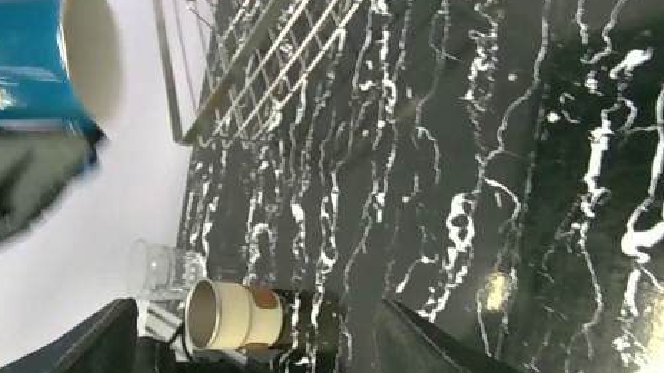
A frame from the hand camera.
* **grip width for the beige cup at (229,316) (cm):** 6.7
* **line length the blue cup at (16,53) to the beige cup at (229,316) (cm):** 34.7
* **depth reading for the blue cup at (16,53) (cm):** 28.9
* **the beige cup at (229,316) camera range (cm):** 57.3
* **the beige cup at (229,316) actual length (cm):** 10.8
